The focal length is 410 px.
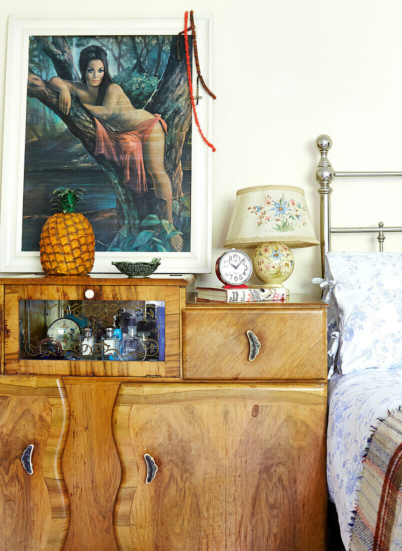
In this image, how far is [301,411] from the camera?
3.87 feet

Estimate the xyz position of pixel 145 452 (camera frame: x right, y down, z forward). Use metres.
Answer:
(-0.16, 0.52, 1.20)

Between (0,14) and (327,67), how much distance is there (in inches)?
54.5

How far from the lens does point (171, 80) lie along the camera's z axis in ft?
5.37

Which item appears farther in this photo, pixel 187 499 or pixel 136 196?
pixel 136 196

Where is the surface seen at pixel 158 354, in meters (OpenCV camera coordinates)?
(-0.13, 0.24, 1.23)

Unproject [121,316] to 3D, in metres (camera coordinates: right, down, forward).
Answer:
(-0.24, 0.13, 1.24)

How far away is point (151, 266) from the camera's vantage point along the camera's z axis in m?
1.30

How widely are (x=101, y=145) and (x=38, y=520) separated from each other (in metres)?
1.33

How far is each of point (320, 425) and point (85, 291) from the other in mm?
795

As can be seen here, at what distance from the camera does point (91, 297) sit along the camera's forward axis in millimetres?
1212

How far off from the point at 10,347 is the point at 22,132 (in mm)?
908

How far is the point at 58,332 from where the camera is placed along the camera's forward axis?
1.25 metres

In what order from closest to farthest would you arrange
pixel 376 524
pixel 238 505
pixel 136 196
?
pixel 376 524 → pixel 238 505 → pixel 136 196

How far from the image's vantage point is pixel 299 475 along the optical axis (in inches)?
46.2

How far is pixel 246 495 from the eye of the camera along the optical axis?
1184 mm

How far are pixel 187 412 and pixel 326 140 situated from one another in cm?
115

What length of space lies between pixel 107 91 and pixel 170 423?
4.24 feet

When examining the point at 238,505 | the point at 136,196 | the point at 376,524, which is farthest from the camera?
the point at 136,196

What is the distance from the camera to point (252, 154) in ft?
5.50

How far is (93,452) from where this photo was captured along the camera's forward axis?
1228 mm

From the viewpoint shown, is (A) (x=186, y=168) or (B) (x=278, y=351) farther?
(A) (x=186, y=168)

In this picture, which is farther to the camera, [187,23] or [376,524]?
[187,23]
